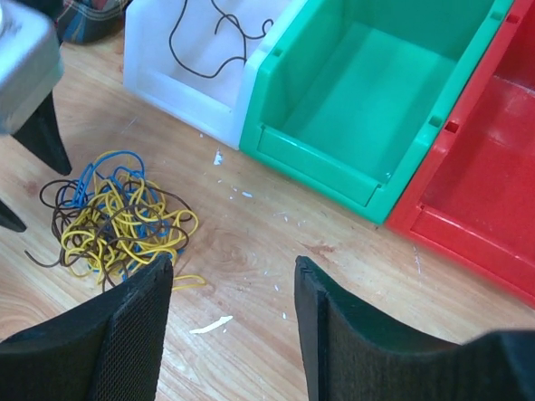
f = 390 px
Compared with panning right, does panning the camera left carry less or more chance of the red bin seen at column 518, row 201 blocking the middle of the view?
less
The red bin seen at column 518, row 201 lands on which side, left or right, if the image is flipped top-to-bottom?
right
